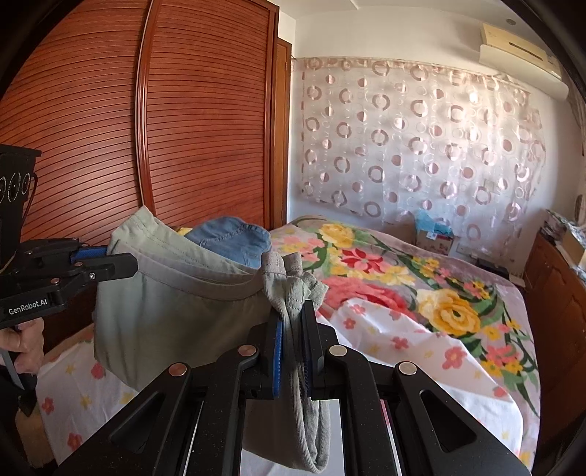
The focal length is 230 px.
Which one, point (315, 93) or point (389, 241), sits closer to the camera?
point (389, 241)

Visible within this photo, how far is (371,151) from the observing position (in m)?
1.687

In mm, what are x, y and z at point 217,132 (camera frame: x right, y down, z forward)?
(-318, -515, 853)

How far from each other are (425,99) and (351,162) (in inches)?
34.62

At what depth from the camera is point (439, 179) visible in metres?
1.458

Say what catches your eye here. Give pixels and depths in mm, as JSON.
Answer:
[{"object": "floral bedspread", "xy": [421, 300], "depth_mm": 792}, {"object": "wooden wardrobe", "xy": [183, 121], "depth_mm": 703}, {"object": "pants", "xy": [172, 293], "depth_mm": 139}]

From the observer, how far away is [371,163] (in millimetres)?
1728

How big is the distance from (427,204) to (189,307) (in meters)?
1.916

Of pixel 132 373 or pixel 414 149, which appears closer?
pixel 132 373

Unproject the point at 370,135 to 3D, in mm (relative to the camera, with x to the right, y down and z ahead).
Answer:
(660, -958, 1631)

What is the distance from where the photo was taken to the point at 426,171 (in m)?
1.492

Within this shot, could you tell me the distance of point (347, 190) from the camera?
6.399ft

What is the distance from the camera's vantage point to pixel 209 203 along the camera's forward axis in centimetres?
95.0

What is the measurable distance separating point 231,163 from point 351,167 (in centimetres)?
122.6

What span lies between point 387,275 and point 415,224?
975 mm

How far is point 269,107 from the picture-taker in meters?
1.028

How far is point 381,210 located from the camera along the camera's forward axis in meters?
1.836
